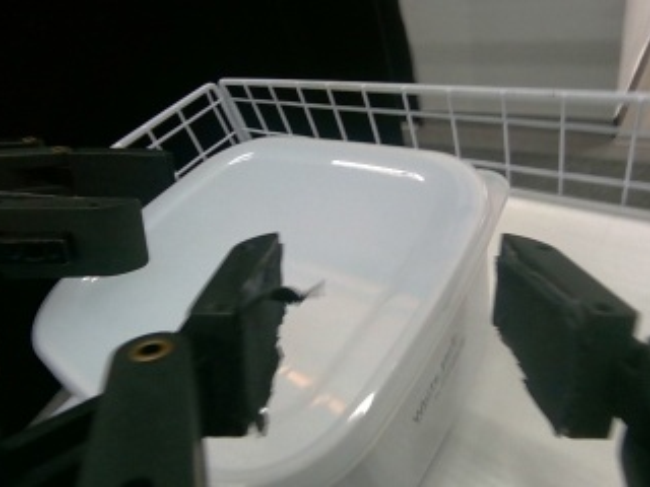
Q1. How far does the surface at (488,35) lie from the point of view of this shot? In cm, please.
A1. 163.0 cm.

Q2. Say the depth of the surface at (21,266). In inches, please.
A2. The surface at (21,266) sits about 5.3 in away.

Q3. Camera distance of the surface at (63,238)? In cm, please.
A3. That's 13.1 cm.

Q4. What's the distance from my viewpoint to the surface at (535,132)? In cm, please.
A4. It's about 169.5 cm away.

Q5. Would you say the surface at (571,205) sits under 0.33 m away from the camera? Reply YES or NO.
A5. YES

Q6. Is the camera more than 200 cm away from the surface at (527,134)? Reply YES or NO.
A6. NO

